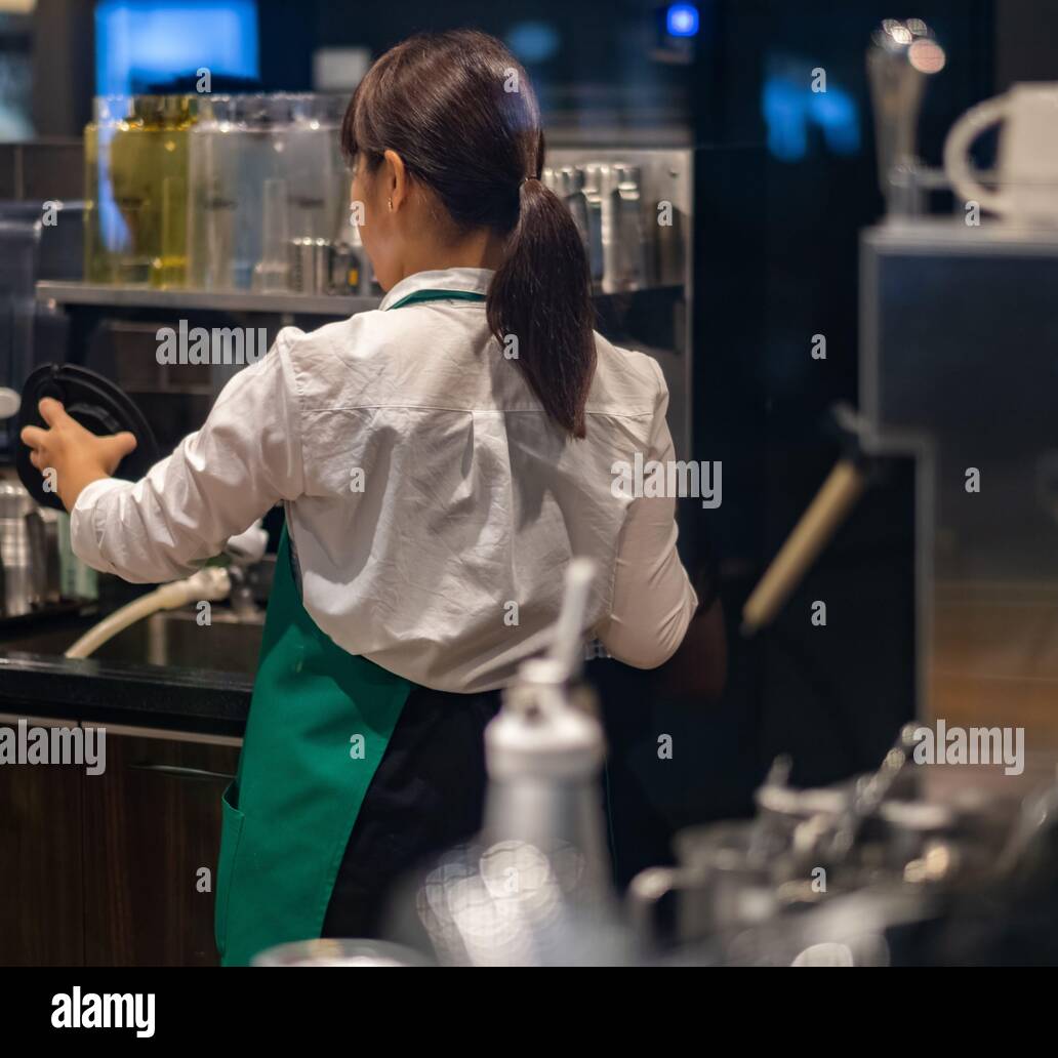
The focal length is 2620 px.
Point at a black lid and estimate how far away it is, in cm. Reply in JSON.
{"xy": [88, 414], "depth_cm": 277.2}
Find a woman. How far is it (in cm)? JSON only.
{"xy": [403, 498], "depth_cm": 226.8}
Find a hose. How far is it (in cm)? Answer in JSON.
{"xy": [152, 604], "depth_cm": 307.0}
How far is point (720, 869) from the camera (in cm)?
187.5
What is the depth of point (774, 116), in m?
2.852
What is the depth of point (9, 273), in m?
3.308
